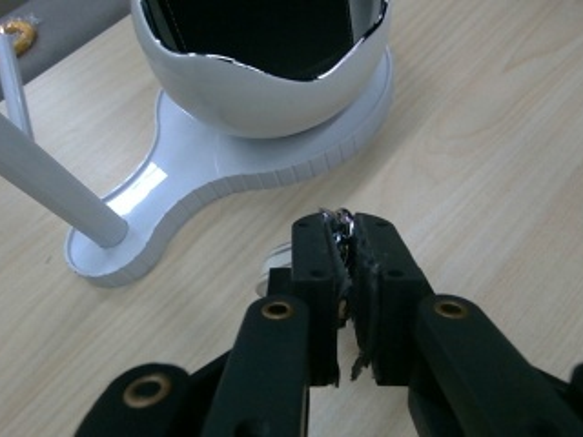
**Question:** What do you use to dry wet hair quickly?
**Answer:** A hair dryer

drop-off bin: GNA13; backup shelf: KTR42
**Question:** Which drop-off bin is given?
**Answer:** GNA13

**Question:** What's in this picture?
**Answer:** A black robot gripper reaches over a light wooden table towards a white stand with a rounded, wavy-rimmed container on it.

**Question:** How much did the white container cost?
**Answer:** The photo doesn't show its price, so I can't tell.

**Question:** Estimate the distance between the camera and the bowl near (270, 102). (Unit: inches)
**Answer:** 7.2 in

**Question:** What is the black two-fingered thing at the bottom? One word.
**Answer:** Gripper

